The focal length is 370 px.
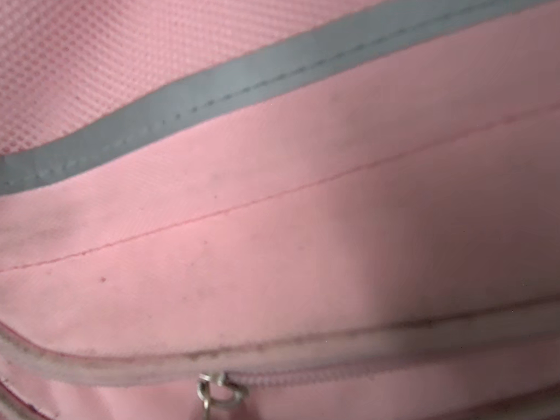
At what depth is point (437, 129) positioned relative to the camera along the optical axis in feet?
0.292

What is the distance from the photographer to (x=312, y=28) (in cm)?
8.2

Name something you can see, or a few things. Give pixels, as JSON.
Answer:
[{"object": "zip slider", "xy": [218, 390]}]

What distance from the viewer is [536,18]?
87 mm

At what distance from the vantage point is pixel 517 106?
0.299ft

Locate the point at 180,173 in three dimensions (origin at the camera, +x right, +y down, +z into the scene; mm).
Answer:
(-23, -8, 83)

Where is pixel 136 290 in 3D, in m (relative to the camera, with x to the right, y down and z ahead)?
(-0.037, 0.020, 0.089)

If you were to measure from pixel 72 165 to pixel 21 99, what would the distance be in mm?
18

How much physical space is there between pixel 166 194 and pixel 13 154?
39 mm

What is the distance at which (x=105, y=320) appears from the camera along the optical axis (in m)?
0.090

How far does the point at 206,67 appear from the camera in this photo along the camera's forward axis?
3.15 inches

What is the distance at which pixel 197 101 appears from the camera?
81 millimetres

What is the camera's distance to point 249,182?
8.5cm

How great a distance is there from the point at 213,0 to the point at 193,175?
0.114 feet

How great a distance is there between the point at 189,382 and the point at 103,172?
0.056 metres
